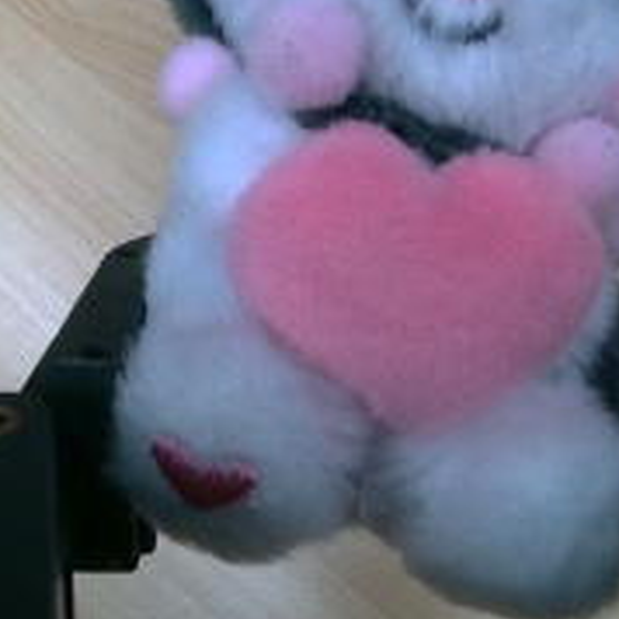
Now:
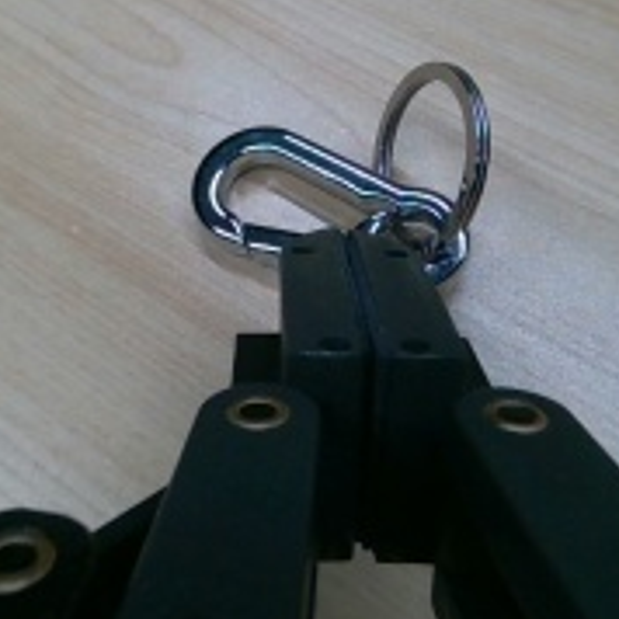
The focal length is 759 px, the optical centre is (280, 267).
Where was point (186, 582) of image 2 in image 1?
on the gripper
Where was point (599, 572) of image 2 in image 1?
on the gripper
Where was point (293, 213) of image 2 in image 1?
hidden
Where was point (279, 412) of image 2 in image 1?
on the gripper
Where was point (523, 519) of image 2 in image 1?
on the gripper
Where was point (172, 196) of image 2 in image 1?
hidden
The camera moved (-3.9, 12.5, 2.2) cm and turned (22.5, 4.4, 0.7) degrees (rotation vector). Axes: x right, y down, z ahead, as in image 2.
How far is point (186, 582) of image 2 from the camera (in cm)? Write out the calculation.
Match in image 1: it moves with the camera, so can't triangulate
Depth by eye ≈ 5.3 cm
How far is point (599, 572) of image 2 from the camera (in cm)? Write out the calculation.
Match in image 1: it moves with the camera, so can't triangulate
Depth by eye ≈ 5.3 cm
